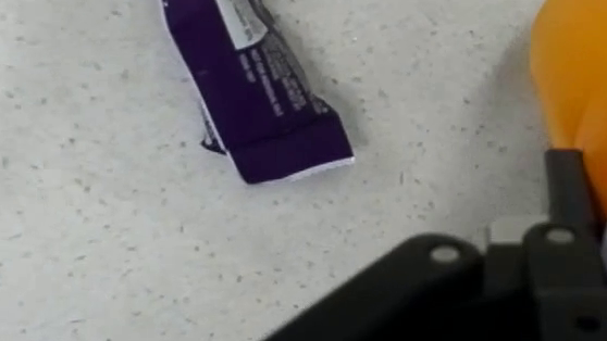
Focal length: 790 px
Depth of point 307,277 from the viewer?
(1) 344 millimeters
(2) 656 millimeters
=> (1)
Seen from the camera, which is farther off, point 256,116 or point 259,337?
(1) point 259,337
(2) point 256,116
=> (1)
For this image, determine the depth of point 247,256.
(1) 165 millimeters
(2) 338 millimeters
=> (2)
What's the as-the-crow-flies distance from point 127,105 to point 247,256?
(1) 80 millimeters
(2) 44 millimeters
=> (1)
